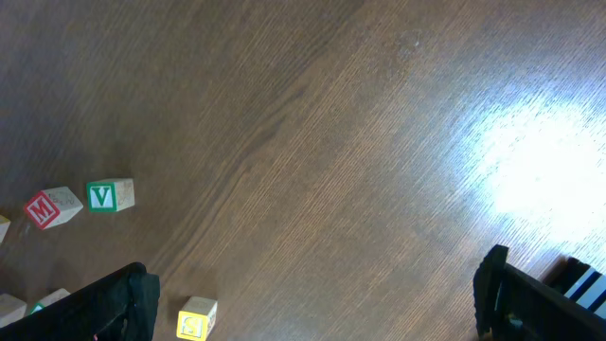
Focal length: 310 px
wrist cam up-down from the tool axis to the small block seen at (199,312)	19.3 cm down
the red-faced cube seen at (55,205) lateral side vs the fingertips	Left
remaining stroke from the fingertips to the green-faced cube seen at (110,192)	19.3 cm
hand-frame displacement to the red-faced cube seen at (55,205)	25.1 cm left, 9.0 cm down, 19.4 cm forward
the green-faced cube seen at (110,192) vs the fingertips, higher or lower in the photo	Higher
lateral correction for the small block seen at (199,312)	10.5 cm left
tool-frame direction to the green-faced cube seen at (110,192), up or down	Down
